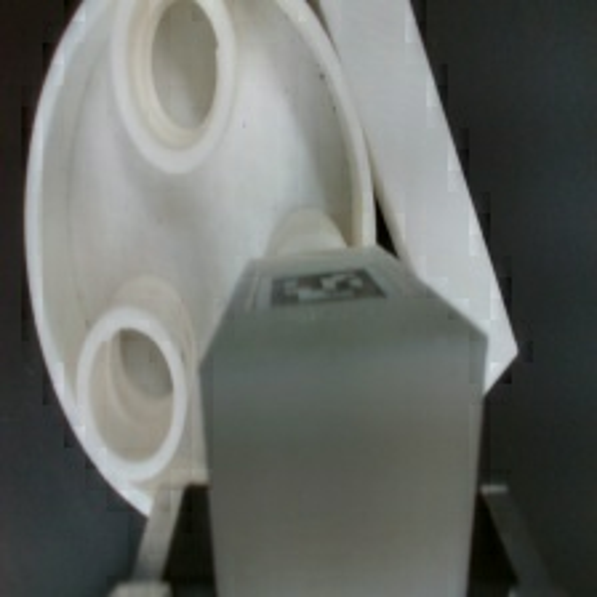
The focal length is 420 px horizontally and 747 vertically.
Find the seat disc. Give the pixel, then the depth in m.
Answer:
(121, 241), 0.142 m

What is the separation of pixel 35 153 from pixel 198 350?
0.196 feet

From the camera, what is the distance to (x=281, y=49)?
13.5 centimetres

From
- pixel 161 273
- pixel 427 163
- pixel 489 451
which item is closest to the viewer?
pixel 427 163

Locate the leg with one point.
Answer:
(347, 427)

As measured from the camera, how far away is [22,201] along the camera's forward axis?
0.480 feet

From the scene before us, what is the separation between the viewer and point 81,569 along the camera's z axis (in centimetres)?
17.1

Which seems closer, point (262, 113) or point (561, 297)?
point (262, 113)

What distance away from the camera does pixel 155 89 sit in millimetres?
135

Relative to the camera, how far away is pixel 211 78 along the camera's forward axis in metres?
0.14

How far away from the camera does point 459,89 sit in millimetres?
149

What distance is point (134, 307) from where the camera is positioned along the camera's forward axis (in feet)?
0.43

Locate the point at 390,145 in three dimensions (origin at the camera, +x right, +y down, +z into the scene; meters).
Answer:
(0.025, -0.024, 0.122)

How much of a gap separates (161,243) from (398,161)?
3.14 inches

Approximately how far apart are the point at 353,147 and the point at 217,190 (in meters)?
0.05

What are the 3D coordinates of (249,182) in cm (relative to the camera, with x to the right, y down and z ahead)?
(-1.8, -2.1, 14.2)

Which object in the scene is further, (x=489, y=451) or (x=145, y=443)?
(x=489, y=451)

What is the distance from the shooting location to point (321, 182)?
143 mm

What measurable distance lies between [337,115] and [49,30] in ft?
0.31
